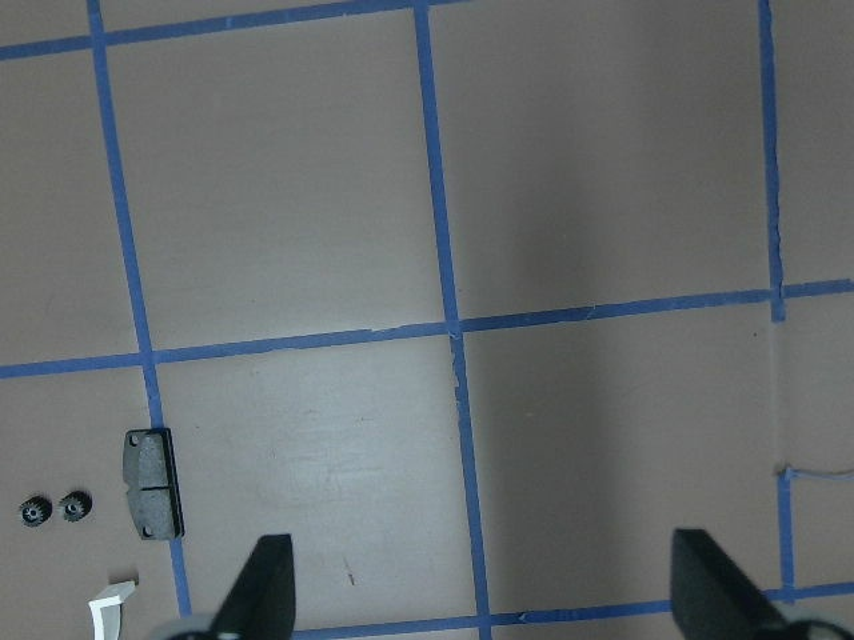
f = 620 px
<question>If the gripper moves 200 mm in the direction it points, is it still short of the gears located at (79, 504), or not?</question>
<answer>Yep.</answer>
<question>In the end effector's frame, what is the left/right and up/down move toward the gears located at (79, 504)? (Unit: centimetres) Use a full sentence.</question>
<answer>It's 29.2 cm left and 12.3 cm down in the gripper's frame.</answer>
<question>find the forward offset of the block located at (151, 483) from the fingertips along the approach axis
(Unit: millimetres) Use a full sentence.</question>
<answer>The block located at (151, 483) lies ahead of the gripper tips, along the gripper axis, by 310 mm.</answer>
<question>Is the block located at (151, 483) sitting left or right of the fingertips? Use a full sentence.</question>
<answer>Relative to the end effector, the block located at (151, 483) falls on the left.</answer>
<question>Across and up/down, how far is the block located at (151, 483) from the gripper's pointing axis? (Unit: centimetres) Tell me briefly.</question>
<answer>The gripper should go 23.2 cm left and 10.4 cm down.</answer>
